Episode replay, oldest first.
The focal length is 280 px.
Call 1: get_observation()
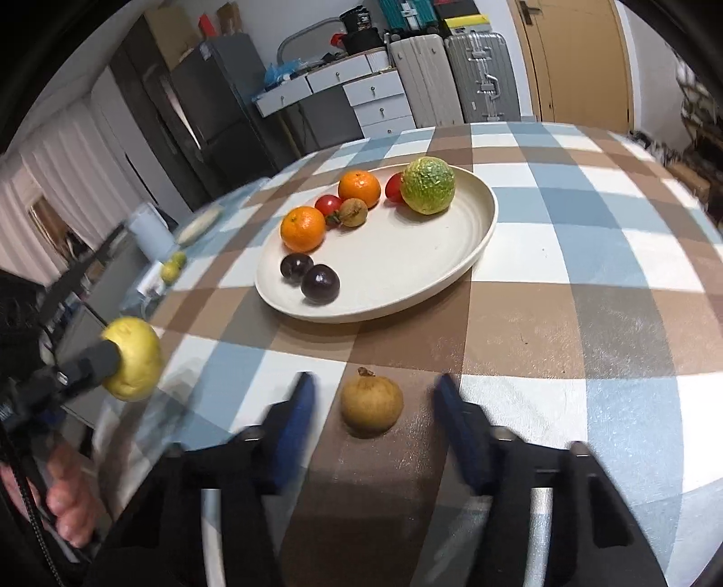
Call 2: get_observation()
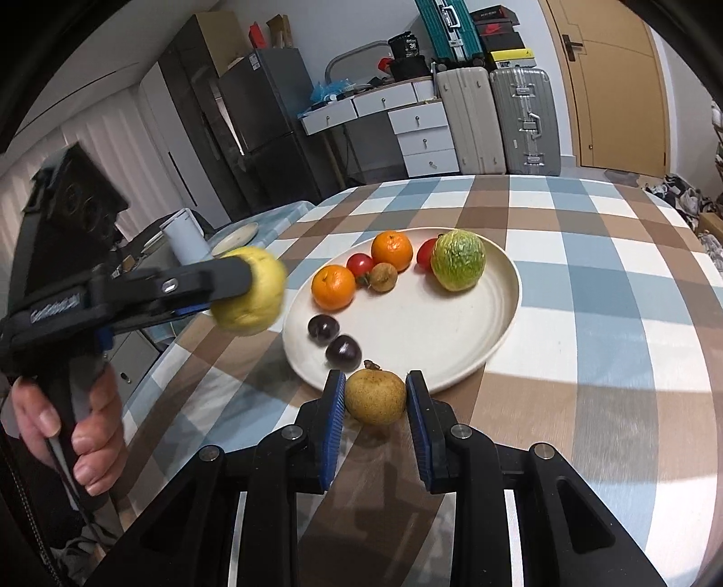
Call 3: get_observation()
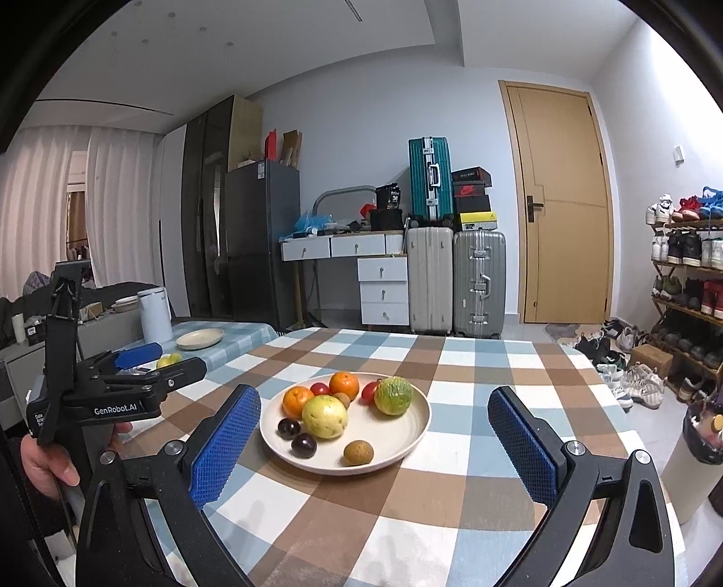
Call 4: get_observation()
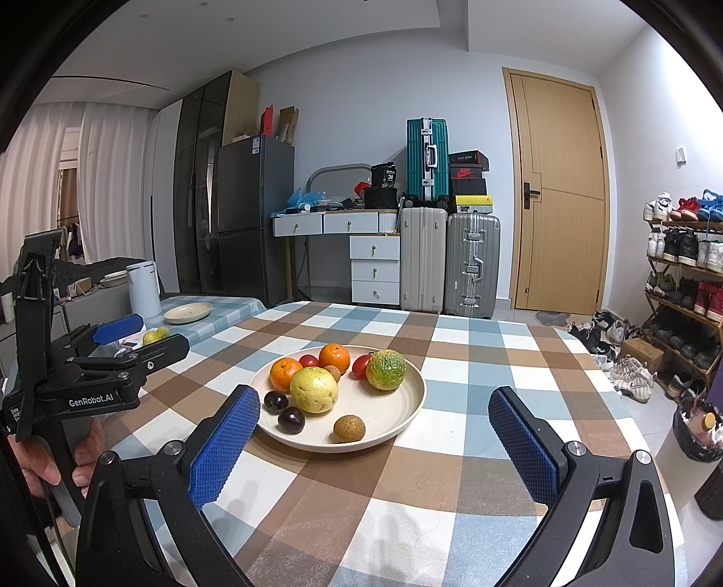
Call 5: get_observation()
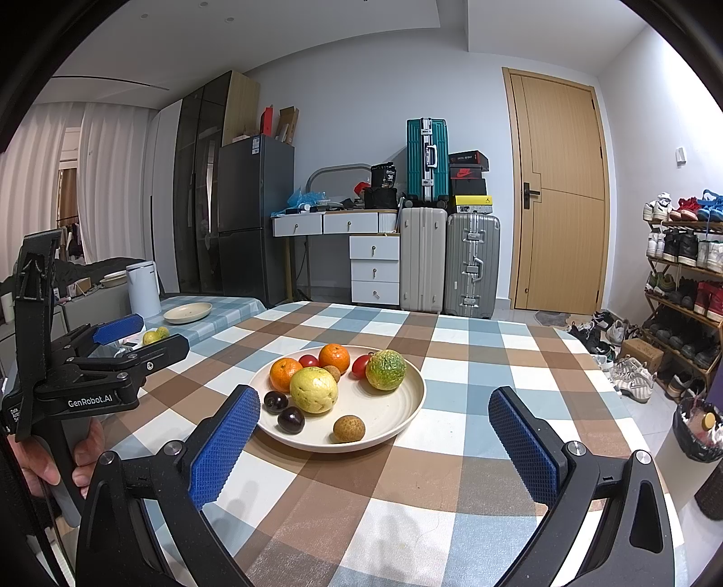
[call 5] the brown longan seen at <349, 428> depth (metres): 0.23
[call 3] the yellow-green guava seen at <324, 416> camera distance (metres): 0.27
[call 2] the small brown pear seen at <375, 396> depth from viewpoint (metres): 0.11
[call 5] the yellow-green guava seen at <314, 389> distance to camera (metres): 0.26
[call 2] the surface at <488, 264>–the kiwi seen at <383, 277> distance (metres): 0.10
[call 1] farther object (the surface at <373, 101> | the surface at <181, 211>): surface at <181, 211>
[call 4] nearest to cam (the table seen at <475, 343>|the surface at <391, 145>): table seen at <475, 343>
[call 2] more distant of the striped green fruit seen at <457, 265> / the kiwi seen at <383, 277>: kiwi
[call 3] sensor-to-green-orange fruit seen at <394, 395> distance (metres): 0.32
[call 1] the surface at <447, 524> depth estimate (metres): 0.09
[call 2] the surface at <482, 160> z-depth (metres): 1.44
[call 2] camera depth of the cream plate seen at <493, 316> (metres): 0.20
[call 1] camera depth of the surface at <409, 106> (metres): 1.35
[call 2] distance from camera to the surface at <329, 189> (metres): 2.11
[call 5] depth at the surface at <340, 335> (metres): 0.51
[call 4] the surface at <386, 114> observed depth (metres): 1.99
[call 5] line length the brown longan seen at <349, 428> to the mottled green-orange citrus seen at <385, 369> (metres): 0.09
